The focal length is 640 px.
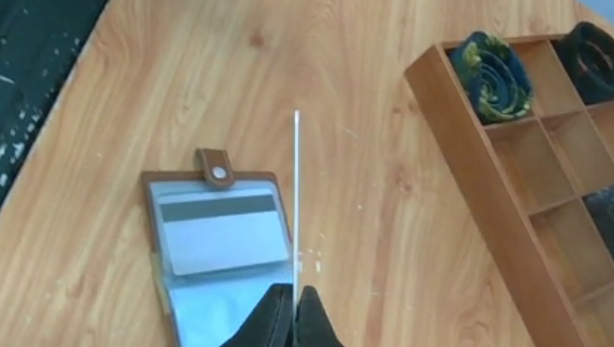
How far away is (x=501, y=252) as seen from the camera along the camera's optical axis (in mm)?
557

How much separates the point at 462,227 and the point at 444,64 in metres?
0.145

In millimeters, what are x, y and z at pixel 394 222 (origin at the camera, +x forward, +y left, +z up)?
(528, -72, -41)

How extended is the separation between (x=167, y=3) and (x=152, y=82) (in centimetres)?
7.8

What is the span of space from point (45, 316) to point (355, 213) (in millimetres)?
245

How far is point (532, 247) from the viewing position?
531 mm

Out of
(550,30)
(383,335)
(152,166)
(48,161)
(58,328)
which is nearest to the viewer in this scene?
(58,328)

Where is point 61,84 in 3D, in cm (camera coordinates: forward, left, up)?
(44.1, 16.6, 6.0)

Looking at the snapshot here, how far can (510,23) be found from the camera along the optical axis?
749mm

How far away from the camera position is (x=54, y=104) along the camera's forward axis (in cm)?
43.0

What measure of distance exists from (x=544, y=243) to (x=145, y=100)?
38.6 cm

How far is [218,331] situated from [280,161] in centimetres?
15.4

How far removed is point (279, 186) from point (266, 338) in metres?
0.382

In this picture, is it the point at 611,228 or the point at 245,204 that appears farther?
the point at 611,228

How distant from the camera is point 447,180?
1.906 ft

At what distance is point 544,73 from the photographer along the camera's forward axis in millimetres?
684

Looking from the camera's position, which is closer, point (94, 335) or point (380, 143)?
point (94, 335)

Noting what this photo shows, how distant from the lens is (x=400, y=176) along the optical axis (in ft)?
1.818

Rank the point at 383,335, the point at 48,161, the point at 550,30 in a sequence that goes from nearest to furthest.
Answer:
the point at 48,161
the point at 383,335
the point at 550,30

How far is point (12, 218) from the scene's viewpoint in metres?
0.384

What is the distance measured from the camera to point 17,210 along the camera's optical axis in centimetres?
38.7

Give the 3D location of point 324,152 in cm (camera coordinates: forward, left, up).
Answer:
(52.4, -1.4, 1.6)

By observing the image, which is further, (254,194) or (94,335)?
(254,194)
